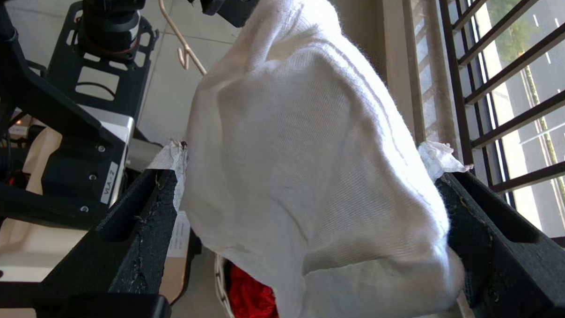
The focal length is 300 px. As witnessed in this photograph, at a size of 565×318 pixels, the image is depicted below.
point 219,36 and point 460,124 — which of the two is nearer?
point 460,124

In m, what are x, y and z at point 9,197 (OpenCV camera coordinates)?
(-0.191, 0.027, 0.209)

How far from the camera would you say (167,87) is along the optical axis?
1.088 metres

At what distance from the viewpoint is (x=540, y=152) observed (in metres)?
0.640

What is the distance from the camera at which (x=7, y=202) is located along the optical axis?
209 mm

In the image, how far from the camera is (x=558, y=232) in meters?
0.578

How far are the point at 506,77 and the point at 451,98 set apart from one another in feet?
0.575

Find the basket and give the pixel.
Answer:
(218, 277)

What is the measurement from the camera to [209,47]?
1.179 m

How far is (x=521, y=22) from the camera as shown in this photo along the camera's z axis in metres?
0.746

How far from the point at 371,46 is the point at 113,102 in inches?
43.51

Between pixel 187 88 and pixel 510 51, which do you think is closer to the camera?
pixel 510 51

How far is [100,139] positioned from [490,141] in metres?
0.801

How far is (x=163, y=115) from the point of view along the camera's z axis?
41.22 inches

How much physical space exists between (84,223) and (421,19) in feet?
3.970

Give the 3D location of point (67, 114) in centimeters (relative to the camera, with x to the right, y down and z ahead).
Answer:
(-18.0, -3.7, 25.0)

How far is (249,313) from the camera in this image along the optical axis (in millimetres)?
547

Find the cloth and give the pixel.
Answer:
[306,202]

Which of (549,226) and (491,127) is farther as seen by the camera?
(491,127)
